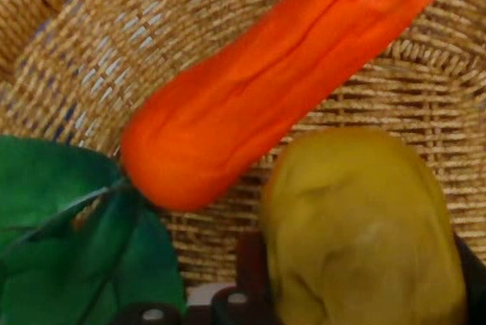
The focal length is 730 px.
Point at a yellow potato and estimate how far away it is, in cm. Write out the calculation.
Location: (361, 254)
Edge pixels: (269, 275), (453, 244)
Apparent size = √((453 - 269)² + (275 - 244)²) = 187 px
True size ≈ 4.1 cm
Depth = focal length · true size / apparent size = 730 · 4.1 / 187 = 16.0 cm
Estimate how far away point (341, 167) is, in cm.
16.9
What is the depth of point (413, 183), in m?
0.167
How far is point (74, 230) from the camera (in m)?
0.249
